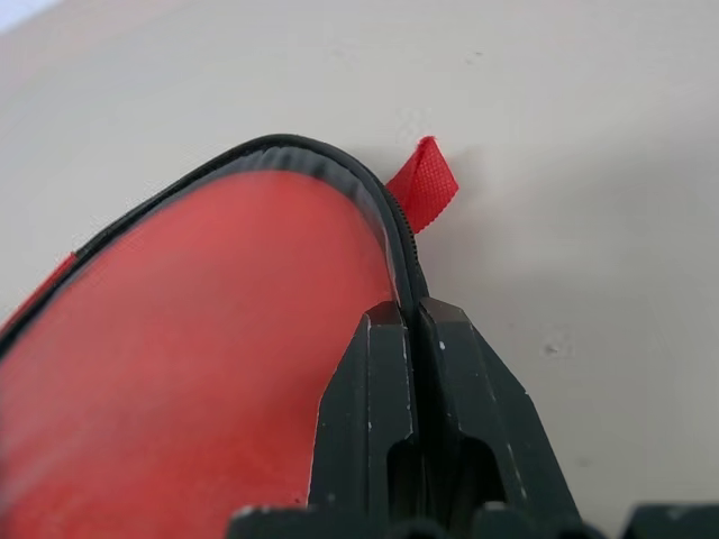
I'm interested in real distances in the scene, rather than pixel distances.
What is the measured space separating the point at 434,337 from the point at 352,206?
6.3cm

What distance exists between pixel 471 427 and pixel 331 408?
0.78 inches

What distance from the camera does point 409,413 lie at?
0.06 m

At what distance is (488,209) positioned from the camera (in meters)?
0.16

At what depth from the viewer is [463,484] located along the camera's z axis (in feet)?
0.21

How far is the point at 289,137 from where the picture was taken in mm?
167

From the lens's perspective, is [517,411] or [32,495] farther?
[32,495]

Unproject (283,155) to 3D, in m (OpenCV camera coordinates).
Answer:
(-0.025, -0.042, 0.165)

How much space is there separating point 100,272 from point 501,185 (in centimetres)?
17.2

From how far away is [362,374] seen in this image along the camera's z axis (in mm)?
69

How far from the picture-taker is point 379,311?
0.08 metres

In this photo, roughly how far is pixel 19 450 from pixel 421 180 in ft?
0.56

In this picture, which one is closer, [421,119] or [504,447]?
[504,447]

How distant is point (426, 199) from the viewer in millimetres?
155

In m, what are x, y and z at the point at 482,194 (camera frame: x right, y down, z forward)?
(0.047, -0.027, 0.160)

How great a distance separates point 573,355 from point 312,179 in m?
0.10

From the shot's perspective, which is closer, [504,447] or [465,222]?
[504,447]

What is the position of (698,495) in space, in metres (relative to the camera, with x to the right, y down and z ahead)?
(0.081, 0.053, 0.102)

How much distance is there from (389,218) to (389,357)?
4.7 centimetres

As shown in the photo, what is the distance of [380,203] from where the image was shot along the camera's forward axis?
0.379 feet

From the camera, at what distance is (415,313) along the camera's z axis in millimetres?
87
